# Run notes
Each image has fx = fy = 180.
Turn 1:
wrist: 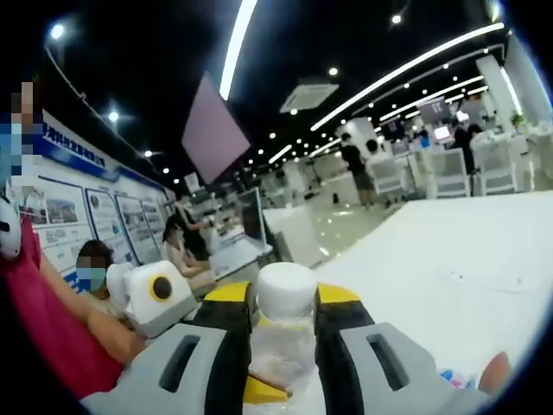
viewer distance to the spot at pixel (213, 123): 0.63 m.
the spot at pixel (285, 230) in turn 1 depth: 2.08 m.
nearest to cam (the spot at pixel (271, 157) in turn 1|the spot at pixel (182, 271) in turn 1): The spot at pixel (182, 271) in turn 1.
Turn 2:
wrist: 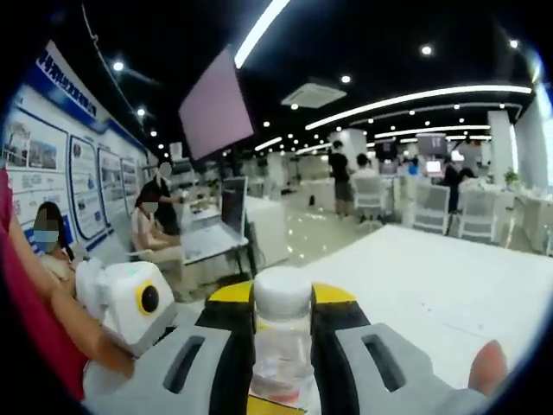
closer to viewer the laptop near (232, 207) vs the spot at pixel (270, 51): The laptop near (232, 207).
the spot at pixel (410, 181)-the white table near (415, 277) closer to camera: The white table near (415, 277).
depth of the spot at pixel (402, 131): 4.86 m.
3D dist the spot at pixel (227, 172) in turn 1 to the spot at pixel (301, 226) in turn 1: 1.50 m.
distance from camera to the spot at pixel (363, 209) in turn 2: 2.75 m.
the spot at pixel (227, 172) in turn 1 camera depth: 0.77 m.
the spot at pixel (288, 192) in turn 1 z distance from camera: 4.90 m.
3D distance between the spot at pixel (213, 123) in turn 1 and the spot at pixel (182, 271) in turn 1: 1.49 m.
